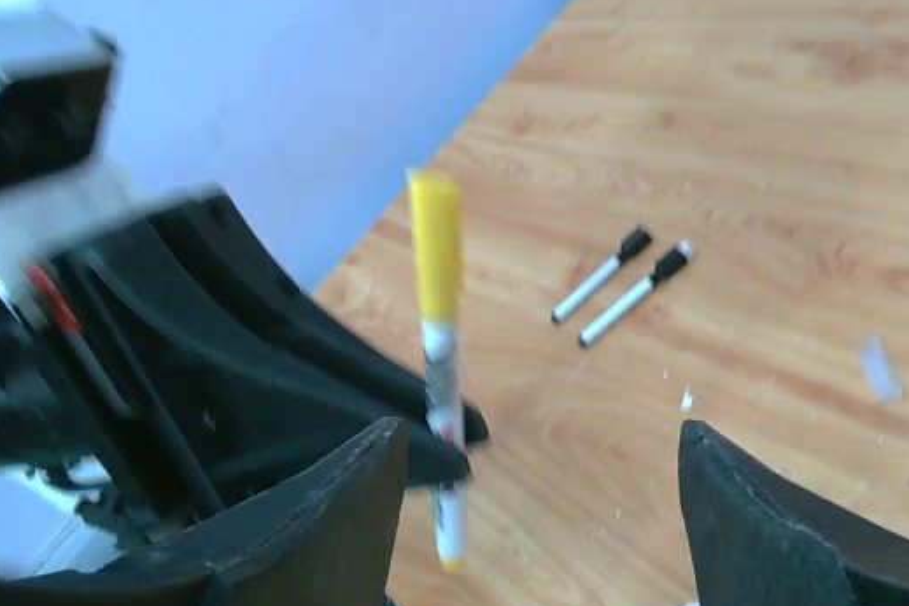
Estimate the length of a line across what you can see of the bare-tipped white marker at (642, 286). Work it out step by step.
True size ~ 11.1 cm
Edge pixels: (578, 341), (692, 246)
Apparent size = sqrt((692 - 578)**2 + (341 - 246)**2) = 148 px
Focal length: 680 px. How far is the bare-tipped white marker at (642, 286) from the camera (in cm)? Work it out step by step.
Depth = focal length * true size / apparent size = 680 * 11.1 / 148 = 51.0 cm
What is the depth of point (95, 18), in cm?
60.6
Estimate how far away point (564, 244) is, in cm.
60.1
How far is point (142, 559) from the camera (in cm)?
7.6
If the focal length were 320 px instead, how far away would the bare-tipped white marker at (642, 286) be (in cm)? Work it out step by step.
Depth = focal length * true size / apparent size = 320 * 11.1 / 148 = 24.0 cm
